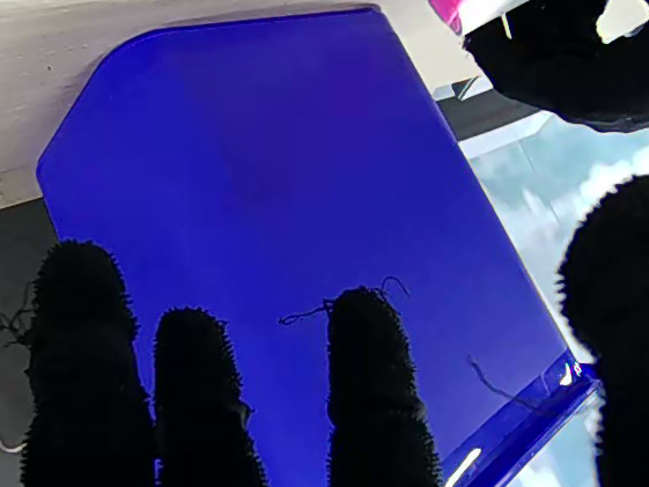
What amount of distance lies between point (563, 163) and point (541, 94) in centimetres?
67.1

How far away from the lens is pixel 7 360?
447 millimetres

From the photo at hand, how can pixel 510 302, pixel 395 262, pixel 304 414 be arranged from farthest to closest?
pixel 510 302 > pixel 395 262 > pixel 304 414

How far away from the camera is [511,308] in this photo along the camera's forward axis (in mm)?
345

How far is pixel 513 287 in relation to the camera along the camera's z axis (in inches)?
13.86

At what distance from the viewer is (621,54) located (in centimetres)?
30.9

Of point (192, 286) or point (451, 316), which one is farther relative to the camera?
point (451, 316)

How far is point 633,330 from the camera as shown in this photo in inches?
2.76

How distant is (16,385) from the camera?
44.3cm

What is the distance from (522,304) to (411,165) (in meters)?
0.099

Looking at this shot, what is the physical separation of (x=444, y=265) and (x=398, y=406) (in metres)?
0.200

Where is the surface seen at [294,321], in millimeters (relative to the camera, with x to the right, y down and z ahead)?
(-13, 32, 253)

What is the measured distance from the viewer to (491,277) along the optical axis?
34.3cm

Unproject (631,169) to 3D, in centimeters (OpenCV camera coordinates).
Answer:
(46.5, -11.0, 101.0)

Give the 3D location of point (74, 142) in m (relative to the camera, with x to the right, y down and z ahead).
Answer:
(-0.128, -0.051, 0.317)

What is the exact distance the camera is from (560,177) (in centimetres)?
94.1

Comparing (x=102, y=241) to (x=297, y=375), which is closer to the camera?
(x=297, y=375)

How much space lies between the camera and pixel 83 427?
101mm

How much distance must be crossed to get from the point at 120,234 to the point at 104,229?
0.017m

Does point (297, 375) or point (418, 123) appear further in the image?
point (418, 123)

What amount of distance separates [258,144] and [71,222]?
13.7 centimetres

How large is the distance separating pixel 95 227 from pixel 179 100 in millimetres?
98

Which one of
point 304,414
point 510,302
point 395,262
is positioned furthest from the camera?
point 510,302
